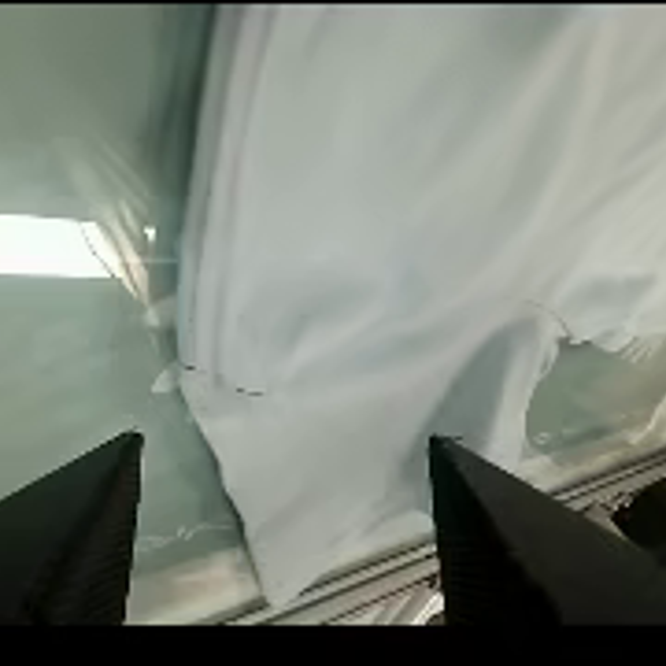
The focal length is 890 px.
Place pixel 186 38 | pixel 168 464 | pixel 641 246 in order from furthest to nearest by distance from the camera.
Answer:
pixel 641 246
pixel 168 464
pixel 186 38

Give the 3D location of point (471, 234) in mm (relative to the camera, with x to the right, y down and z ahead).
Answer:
(48, -34, 307)

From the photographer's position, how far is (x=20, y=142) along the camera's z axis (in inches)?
6.75

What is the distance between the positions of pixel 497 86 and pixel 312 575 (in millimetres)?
245

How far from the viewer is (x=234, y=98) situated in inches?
7.92

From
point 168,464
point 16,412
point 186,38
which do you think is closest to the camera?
point 186,38

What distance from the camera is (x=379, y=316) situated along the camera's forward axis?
300 mm

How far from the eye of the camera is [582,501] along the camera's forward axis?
0.650 m

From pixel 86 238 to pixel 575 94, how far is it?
0.577ft

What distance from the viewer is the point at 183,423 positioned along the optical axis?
269 mm

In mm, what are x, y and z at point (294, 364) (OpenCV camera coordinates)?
(-12, 10, 283)

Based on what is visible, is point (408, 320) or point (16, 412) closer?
point (16, 412)

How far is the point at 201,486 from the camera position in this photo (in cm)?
30.0

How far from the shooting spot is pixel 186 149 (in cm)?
20.0

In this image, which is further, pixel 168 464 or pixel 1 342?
pixel 168 464

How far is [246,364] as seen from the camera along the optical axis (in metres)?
0.266

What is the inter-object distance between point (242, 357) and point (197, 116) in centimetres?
8.6

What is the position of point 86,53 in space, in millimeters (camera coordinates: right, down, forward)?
(-47, -54, 170)

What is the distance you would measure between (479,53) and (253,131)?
77 millimetres

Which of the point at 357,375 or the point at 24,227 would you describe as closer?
the point at 24,227

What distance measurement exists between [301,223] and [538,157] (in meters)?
0.103

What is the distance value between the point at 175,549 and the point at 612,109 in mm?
220

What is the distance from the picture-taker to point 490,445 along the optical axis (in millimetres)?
449
